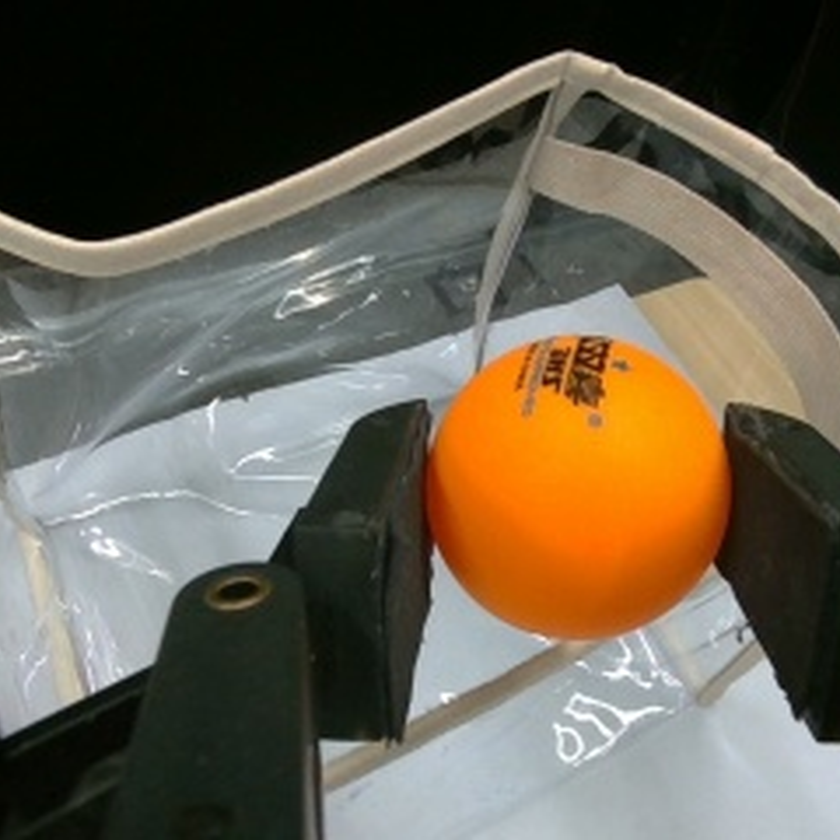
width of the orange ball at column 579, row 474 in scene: 33 mm
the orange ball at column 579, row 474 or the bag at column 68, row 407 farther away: the bag
